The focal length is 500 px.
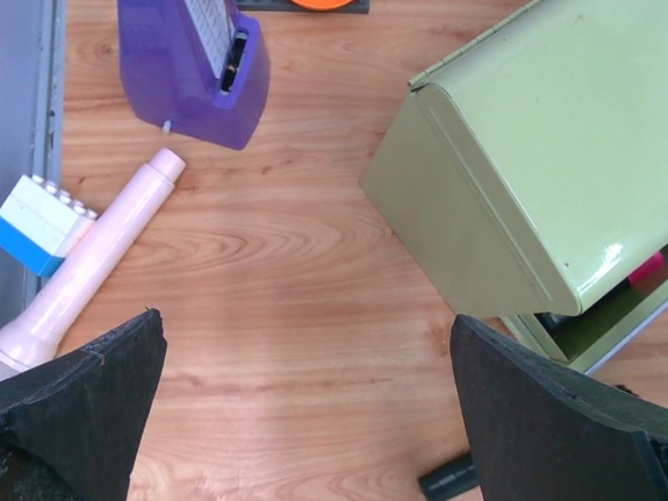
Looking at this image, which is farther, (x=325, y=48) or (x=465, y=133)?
(x=325, y=48)

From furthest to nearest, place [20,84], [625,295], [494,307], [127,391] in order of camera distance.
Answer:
1. [20,84]
2. [625,295]
3. [494,307]
4. [127,391]

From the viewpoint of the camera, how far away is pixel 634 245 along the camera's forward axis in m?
0.271

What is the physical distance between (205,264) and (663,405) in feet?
1.385

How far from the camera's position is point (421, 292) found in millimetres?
443

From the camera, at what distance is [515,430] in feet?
0.341

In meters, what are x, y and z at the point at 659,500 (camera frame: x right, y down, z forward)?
(0.040, 0.031, 0.063)

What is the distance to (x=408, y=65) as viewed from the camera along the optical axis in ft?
1.567

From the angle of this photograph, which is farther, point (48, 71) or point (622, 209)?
point (48, 71)

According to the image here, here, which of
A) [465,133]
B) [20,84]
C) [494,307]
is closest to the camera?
[465,133]

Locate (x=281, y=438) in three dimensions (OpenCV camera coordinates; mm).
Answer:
(-44, 155, 408)

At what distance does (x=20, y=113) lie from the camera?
446 millimetres

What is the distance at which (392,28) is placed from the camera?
0.482m

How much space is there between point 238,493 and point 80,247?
0.235 metres

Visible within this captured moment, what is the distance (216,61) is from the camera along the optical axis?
0.363m

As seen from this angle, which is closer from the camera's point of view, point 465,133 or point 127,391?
point 127,391

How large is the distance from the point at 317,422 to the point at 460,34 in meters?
0.382

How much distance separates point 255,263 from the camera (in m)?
0.430

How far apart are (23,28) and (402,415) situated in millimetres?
482

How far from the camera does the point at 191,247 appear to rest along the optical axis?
42.6cm

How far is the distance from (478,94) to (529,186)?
0.053 meters

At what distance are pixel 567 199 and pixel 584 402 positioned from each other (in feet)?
0.660

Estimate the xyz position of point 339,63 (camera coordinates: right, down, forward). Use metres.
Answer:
(0.005, -0.173, 0.470)
